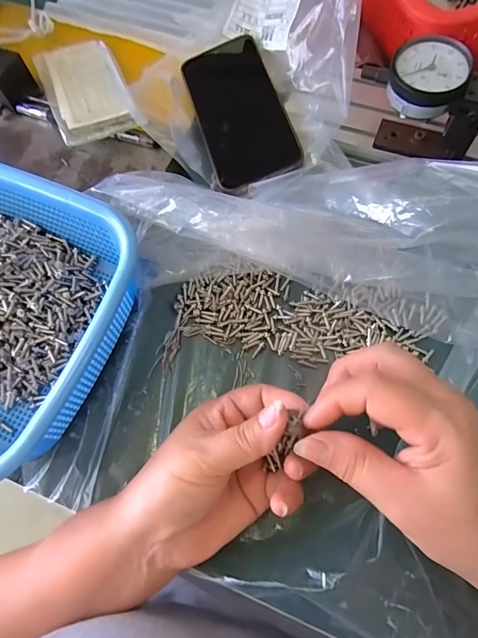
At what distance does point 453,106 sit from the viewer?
287 millimetres

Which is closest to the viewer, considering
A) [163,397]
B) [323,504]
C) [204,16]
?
[323,504]

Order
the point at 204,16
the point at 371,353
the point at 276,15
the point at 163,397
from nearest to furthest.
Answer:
the point at 371,353, the point at 163,397, the point at 276,15, the point at 204,16

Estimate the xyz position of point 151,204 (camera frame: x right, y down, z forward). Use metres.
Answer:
(-0.063, -0.082, 0.287)

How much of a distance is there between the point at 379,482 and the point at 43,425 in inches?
7.45

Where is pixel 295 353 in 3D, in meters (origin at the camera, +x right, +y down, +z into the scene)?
(0.044, 0.027, 0.311)

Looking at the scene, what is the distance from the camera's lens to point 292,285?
1.103 ft

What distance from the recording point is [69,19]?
0.441m

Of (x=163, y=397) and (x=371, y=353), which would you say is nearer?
(x=371, y=353)

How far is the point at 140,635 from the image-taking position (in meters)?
0.220

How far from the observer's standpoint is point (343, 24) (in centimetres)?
31.4

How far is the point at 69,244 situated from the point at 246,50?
0.251 meters

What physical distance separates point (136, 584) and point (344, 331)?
21.9 cm

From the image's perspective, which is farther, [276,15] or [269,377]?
[276,15]

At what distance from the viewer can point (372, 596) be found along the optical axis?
0.254 m

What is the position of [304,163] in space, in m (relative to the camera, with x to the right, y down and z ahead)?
(0.056, -0.133, 0.342)

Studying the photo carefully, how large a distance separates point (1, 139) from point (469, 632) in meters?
0.540

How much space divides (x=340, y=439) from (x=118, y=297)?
162mm

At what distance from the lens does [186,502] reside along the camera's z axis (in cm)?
22.2

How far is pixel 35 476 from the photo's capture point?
29.3 centimetres

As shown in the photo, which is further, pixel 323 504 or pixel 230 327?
pixel 230 327

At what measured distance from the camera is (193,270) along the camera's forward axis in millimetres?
336

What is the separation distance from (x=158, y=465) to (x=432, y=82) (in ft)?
1.035
